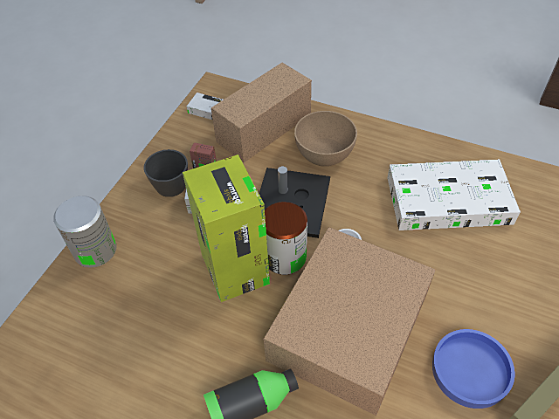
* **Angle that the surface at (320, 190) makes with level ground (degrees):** 0
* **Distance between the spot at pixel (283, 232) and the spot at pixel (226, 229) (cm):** 11.8
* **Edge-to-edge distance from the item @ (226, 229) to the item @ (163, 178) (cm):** 13.5
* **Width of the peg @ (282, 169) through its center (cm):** 1.7
